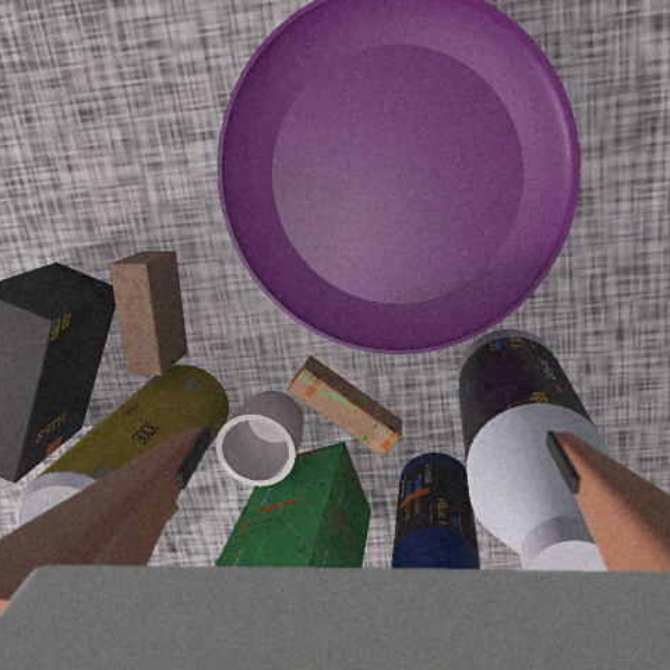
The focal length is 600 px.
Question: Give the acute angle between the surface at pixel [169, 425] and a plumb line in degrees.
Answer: 0 deg

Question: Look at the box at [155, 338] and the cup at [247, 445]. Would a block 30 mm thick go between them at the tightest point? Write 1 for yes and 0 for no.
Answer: 1

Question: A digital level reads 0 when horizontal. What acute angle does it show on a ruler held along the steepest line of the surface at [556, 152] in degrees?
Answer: 27 deg

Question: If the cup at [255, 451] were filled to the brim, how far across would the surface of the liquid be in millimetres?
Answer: 39 mm

